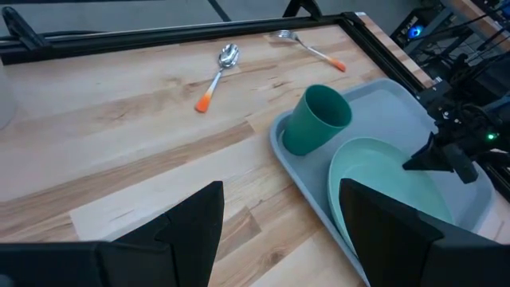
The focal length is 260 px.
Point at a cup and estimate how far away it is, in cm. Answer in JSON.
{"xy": [315, 132], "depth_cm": 35.6}
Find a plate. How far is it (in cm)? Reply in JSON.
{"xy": [367, 160], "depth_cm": 46.7}
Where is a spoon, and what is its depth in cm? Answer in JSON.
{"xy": [229, 55], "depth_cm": 48.3}
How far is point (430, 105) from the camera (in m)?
0.631
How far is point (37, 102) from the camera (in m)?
0.330
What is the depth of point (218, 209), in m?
0.094
